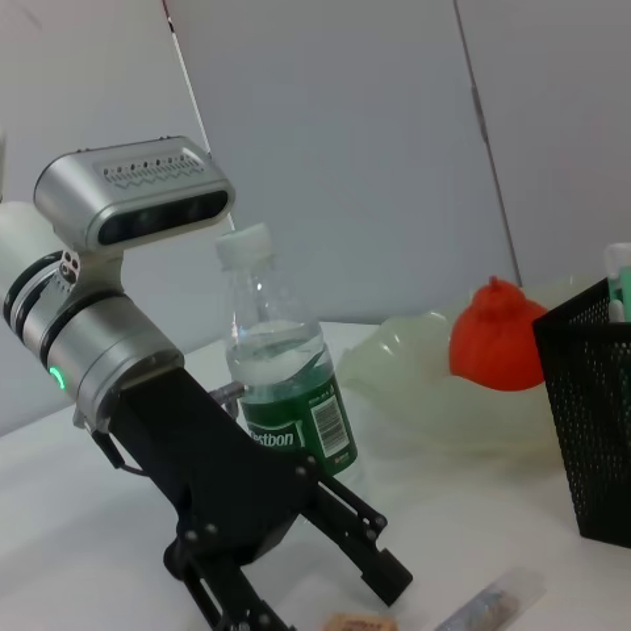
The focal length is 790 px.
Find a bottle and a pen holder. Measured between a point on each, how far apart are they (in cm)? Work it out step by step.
Bottle: at (276, 351), depth ≈ 45.3 cm
Pen holder: at (585, 351), depth ≈ 34.5 cm
Offset in the image plane ≈ 12.4 cm
Depth offset = 45.3 − 34.5 = 10.8 cm
Distance = √(offset in the image plane² + depth offset²) = √(12.4² + 10.8²) = 16.4 cm
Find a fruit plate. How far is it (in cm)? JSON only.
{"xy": [398, 368], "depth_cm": 59.1}
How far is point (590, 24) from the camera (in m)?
0.574
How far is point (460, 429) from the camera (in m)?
0.505
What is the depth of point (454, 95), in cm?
69.1
